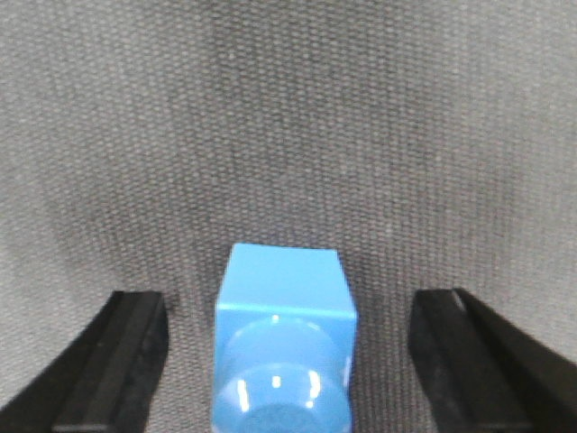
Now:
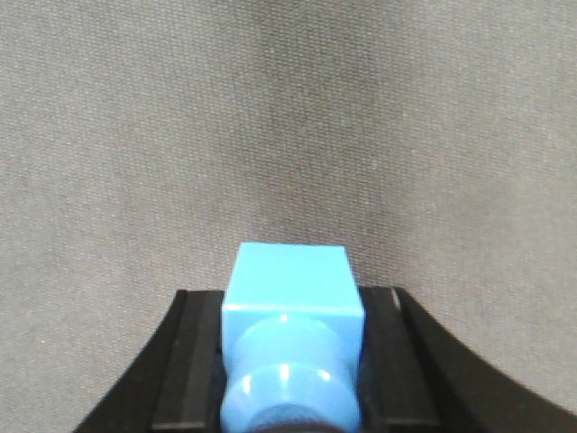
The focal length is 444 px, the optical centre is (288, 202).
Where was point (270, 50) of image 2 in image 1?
[229, 54]
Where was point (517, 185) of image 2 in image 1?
out of view
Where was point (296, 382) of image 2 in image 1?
moved
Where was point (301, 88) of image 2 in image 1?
[280, 116]
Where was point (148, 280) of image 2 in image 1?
hidden
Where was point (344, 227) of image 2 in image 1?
hidden
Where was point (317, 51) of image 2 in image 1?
[305, 58]
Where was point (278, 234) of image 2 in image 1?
hidden
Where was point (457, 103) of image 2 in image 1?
[519, 142]
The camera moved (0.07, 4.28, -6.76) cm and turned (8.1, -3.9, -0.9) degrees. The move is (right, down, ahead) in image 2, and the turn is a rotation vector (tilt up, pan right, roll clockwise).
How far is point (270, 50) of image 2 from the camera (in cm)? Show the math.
In image 1: (229, 54)
Lens distortion: small
With the camera's turn undone = (229, 54) rotated by (-8.1, 3.9, 0.9) degrees = (263, 121)
Parallax in y = 121 - 50 = 71 px
Pixels from centre = 121 - 202 = -81 px
Depth = (focal length * move down - pixels from centre * move ahead) / parallax = (444 * 4.28 - (-81) * (-6.76)) / 71 = (1900.32 - 547.56) / 71 = 1352.76 / 71 = 19.1 cm
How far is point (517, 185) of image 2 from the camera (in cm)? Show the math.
In image 1: out of view, so can't triangulate
Depth by eye ~ 18.8 cm
